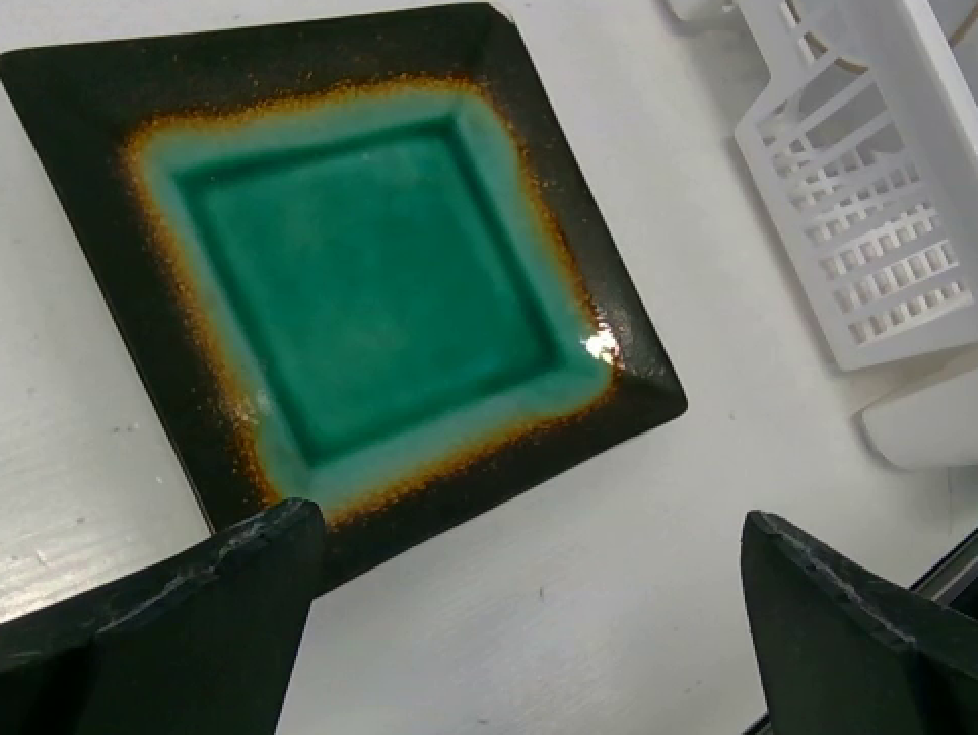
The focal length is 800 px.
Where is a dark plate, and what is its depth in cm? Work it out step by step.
Pixel: (376, 305)
Opposite edges: (247, 28), (474, 514)
Apparent size = √((474 - 247)² + (514 - 28)²) = 536 px
True size ≈ 20.4 cm
Distance from the camera = focal length · true size / apparent size = 800 · 20.4 / 536 = 30.4 cm
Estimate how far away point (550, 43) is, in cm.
41.6
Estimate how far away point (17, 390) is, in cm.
27.0
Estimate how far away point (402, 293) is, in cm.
32.3
